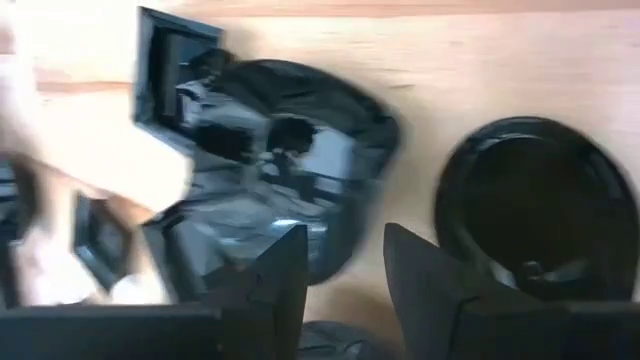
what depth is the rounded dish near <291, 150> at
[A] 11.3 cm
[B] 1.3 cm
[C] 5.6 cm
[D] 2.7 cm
A
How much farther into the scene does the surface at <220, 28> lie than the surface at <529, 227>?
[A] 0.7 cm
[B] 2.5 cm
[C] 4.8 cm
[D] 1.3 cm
C
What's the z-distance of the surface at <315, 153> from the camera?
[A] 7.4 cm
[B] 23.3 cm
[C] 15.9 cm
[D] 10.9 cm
D
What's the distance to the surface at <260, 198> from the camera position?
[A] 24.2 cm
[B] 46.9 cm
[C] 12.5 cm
C
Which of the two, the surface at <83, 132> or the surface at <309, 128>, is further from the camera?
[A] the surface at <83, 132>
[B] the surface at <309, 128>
A
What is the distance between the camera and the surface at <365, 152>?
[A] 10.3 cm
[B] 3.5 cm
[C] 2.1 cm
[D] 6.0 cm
A
